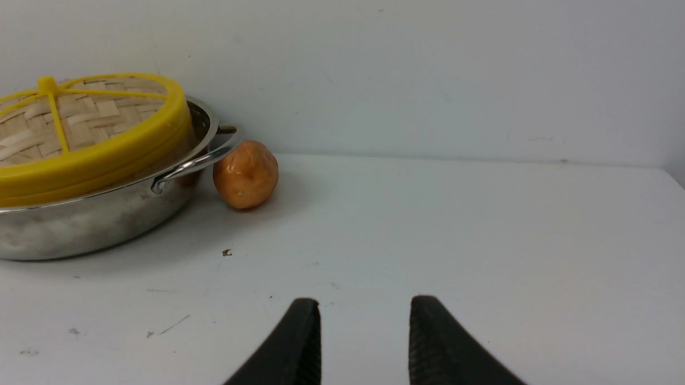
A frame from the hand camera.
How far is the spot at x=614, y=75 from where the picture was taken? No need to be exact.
518 millimetres
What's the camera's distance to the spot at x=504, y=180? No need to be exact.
538 millimetres
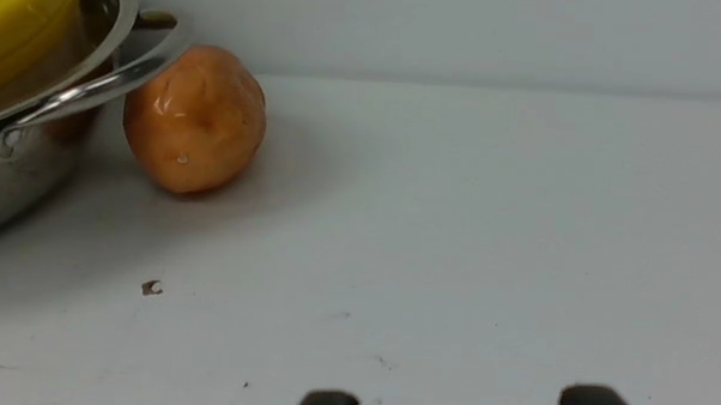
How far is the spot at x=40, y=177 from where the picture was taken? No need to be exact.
466 millimetres
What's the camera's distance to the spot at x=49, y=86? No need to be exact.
432 millimetres
